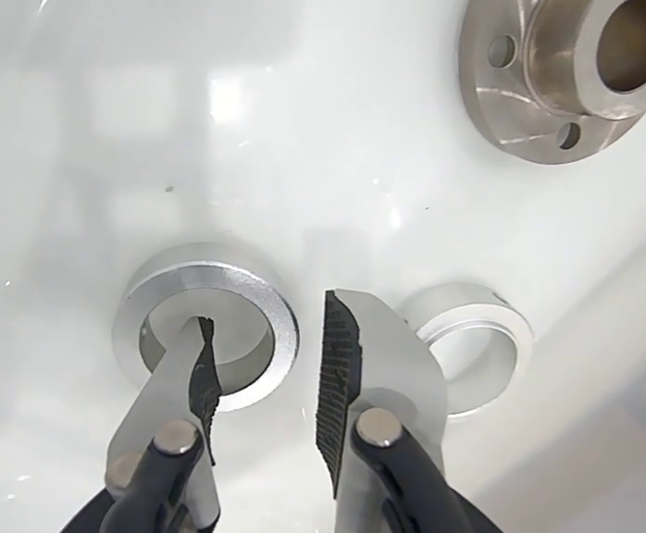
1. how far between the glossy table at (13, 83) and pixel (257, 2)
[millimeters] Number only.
53
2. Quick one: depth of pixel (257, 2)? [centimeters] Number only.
9.6
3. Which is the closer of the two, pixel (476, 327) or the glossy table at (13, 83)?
glossy table at (13, 83)
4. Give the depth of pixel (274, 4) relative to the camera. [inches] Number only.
3.8
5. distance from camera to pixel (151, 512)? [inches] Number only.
2.6
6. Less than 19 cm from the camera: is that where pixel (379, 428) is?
yep
